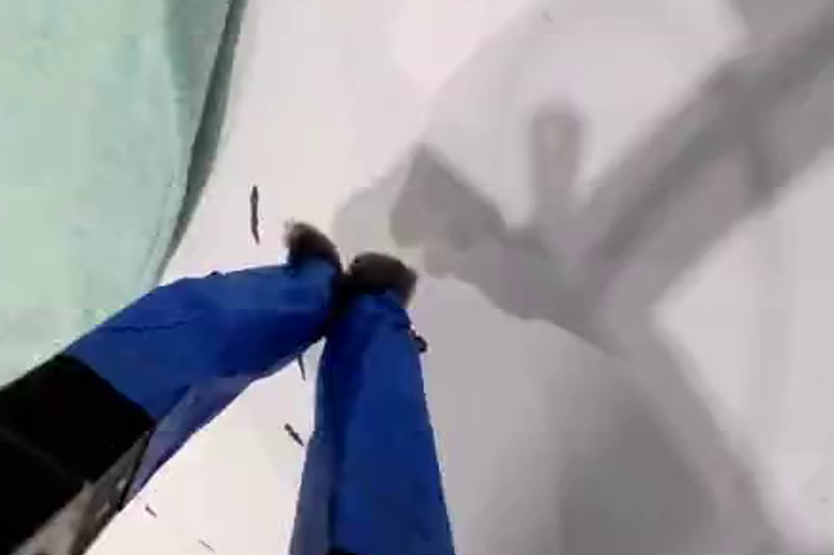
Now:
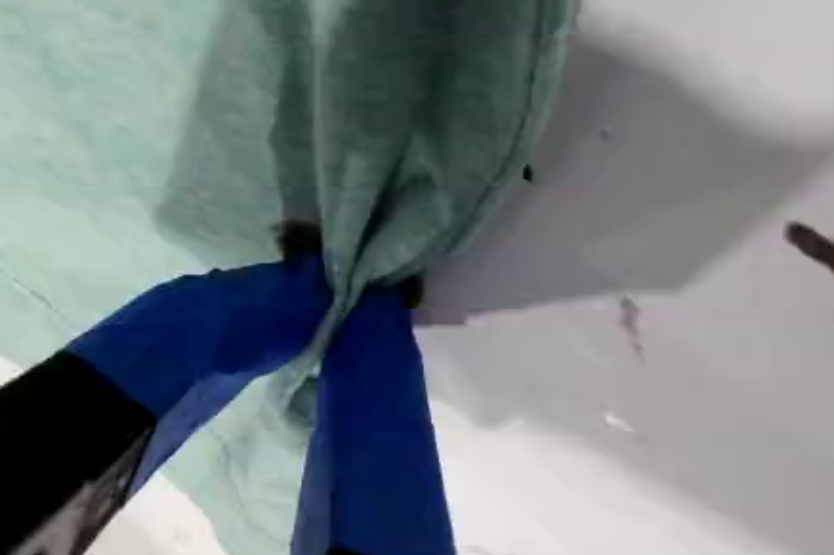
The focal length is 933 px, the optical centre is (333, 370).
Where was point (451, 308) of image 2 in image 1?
hidden
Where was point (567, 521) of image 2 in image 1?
[255, 512]
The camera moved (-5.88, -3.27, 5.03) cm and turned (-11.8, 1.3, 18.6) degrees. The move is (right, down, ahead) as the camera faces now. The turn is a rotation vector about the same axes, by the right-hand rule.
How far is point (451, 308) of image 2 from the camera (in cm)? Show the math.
Same point in image 1: hidden, so can't triangulate
Estimated depth ≈ 14.9 cm
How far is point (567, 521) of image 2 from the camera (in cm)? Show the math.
Same point in image 1: (255, 512)
Lens distortion: small
Corrected for the turn = (255, 512) rotated by (11.8, -1.3, -18.6) degrees = (253, 343)
Parallax in x = 253 - 567 = -314 px
Pixels from centre = 253 - 333 = -80 px
Depth = (focal length × move right - pixels from centre × move ahead) / parallax = (933 × (-5.88) - (-80) × 5.03) / (-314) = (-5486.04 - (-402.4)) / (-314) = -5083.64 / (-314) = 16.2 cm
